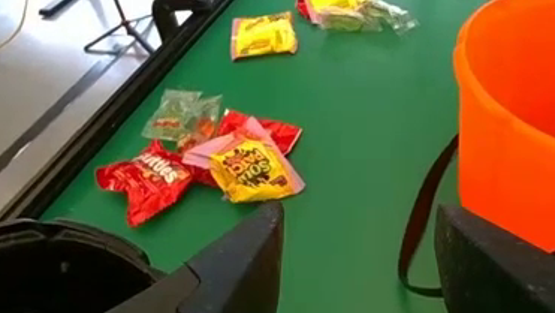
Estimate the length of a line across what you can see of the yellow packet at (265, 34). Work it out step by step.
Physical span ≈ 7.0 cm
Edge pixels: (232, 38), (293, 32)
Span in the image = √((293 − 232)² + (38 − 32)²) = 61 px
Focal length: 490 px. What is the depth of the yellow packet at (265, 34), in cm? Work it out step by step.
Depth = focal length × physical span ÷ span in the image = 490 × 7.0 ÷ 61 = 56.2 cm
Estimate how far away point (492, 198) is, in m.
0.273
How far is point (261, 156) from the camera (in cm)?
38.6
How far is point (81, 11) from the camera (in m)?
2.640
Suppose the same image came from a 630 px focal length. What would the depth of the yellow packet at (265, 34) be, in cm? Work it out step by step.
Depth = focal length × physical span ÷ span in the image = 630 × 7.0 ÷ 61 = 72.3 cm
